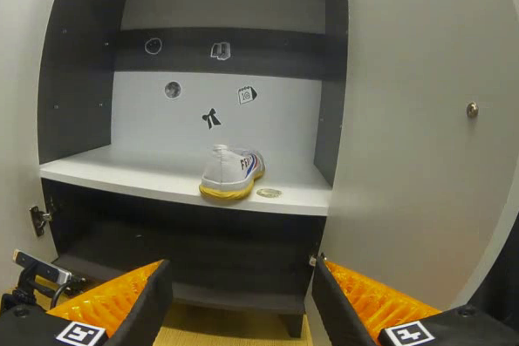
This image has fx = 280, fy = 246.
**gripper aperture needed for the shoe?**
My estimate is 69 millimeters.

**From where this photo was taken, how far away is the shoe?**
I'd say 353 millimeters.

